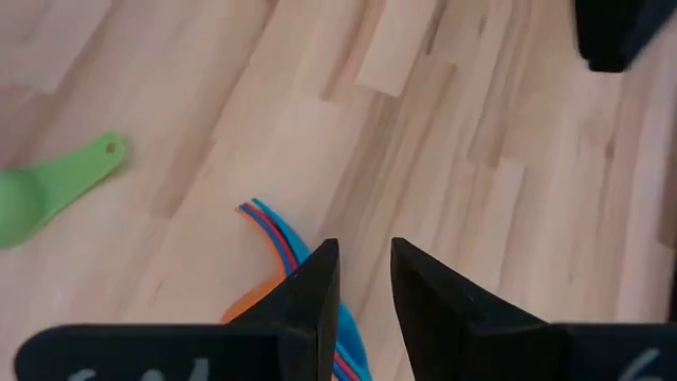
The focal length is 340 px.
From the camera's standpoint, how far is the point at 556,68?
31.0 cm

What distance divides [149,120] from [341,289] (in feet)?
0.686

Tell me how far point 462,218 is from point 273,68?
20.5cm

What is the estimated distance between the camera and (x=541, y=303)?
26.2cm

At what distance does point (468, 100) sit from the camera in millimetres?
299

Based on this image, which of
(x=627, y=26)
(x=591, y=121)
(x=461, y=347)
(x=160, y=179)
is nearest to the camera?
(x=461, y=347)

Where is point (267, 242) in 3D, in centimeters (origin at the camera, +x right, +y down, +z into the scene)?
(-5.1, 4.0, 26.4)

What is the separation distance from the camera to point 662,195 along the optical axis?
28.5 centimetres

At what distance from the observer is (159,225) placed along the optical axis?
0.867 feet

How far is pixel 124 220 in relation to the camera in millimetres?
264

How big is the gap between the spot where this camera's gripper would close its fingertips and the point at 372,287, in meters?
0.162

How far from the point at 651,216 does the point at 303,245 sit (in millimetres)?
288

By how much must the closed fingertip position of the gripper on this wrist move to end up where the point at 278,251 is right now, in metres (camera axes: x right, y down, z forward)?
(-0.052, 0.026, 0.147)

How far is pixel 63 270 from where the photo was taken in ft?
0.833

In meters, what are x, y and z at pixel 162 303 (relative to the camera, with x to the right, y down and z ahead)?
(-0.127, 0.083, 0.251)

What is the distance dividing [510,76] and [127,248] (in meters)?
0.352

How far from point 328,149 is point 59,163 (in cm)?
21.5

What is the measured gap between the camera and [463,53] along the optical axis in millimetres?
310

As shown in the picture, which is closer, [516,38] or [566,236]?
[566,236]

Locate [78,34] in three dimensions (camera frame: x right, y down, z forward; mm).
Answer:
(-225, -139, 299)

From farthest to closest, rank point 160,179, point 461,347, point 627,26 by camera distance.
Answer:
point 160,179 → point 627,26 → point 461,347

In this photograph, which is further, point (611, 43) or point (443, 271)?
point (611, 43)

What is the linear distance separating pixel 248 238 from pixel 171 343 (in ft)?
0.777

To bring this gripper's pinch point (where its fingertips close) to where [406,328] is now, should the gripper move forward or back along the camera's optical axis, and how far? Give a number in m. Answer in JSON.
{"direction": "back", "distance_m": 0.021}

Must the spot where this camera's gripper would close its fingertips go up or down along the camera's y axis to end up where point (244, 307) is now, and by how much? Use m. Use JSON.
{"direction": "down", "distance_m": 0.067}

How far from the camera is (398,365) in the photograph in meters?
0.248

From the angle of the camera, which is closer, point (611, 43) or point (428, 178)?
point (611, 43)
